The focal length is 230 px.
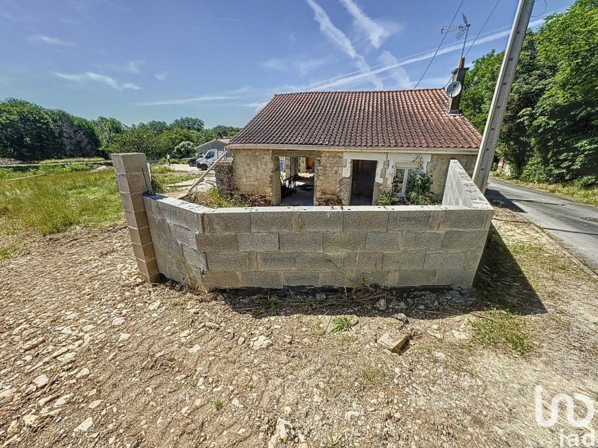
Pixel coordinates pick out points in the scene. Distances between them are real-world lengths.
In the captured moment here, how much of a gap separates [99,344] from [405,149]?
8.46 meters

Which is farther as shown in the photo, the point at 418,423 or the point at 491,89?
the point at 491,89

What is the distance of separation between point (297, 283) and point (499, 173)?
24553mm

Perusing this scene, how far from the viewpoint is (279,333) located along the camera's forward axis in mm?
2814

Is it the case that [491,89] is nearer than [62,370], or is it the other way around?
[62,370]

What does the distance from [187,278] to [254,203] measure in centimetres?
604

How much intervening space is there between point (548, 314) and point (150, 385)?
15.8 feet

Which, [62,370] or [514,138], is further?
[514,138]

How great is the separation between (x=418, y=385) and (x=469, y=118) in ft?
103

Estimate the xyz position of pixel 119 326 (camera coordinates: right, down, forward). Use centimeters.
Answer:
(-232, 132, 302)

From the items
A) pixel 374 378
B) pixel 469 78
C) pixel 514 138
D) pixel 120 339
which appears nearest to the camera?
pixel 374 378

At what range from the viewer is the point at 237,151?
29.7ft

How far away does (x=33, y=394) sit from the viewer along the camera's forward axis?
2221 millimetres

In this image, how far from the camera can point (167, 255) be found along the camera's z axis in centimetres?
371

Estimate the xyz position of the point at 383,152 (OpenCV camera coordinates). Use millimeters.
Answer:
(2840, -2408, 7883)

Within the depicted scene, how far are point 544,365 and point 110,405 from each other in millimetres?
4178

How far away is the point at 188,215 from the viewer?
3152mm

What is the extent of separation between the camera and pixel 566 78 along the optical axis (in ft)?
40.9

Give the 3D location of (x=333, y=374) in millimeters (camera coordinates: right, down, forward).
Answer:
(340, 1490, 2316)

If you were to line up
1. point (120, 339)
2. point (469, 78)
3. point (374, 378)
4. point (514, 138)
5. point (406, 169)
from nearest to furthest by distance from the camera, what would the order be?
point (374, 378)
point (120, 339)
point (406, 169)
point (514, 138)
point (469, 78)

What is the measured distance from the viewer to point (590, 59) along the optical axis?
38.0ft

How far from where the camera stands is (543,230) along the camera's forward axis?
620cm

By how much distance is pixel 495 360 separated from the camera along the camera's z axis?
7.97 feet
